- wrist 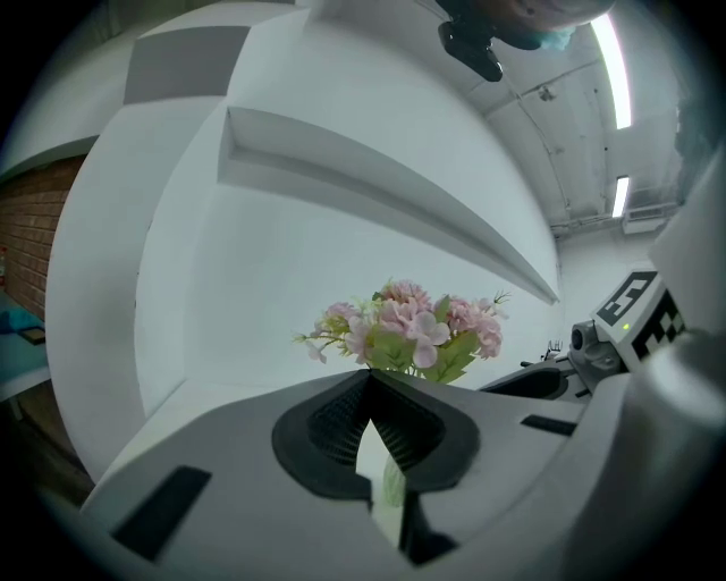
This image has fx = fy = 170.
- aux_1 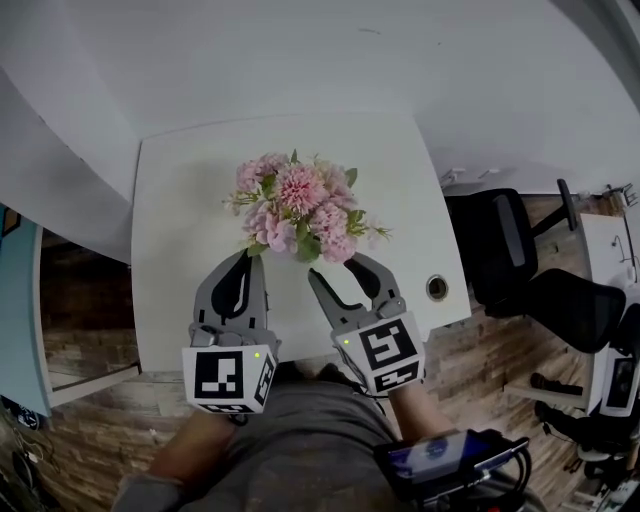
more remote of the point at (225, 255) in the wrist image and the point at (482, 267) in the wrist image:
point at (482, 267) in the wrist image
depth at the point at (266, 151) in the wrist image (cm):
38.3
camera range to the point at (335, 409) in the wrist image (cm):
7.0
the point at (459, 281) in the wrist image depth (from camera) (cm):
76.7
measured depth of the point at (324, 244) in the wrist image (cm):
48.6
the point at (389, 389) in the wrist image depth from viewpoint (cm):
8.3
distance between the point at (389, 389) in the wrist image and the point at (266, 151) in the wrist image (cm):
63.0
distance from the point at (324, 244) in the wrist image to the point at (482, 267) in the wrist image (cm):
89.2
